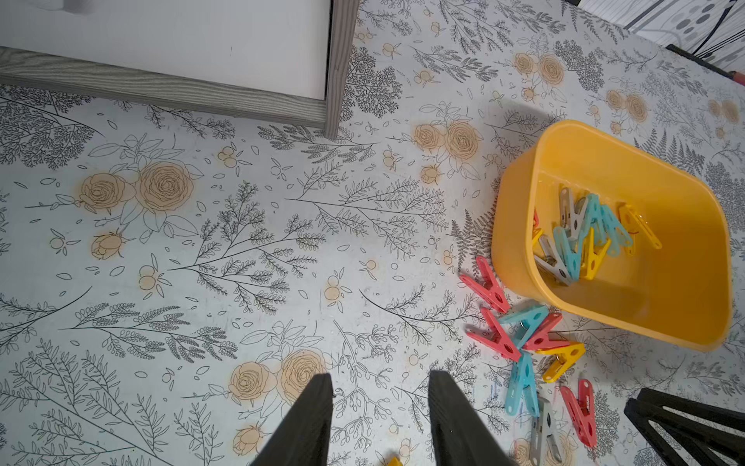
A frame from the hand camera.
Teleop check — nudging the hand 20 centimetres forward, would it still be short of the red clothespin at (x=490, y=292)? No
In order to align with the yellow pin at (x=570, y=353), should the arm translate left or right? Right
Robot: what's my move to the teal clothespin at (x=521, y=389) in my own frame, on all axes (centimeters)? Right: 13.8 centimetres; down: 14.7 centimetres; forward: 9.5 centimetres
How far left or right of the fingertips is the red clothespin at (x=490, y=292) (centimeters)? Right: 11.1 centimetres
Robot, how far forward along the gripper's pointing direction is the yellow pin at (x=570, y=353) from your fingertips (centimeters)? 12.3 centimetres
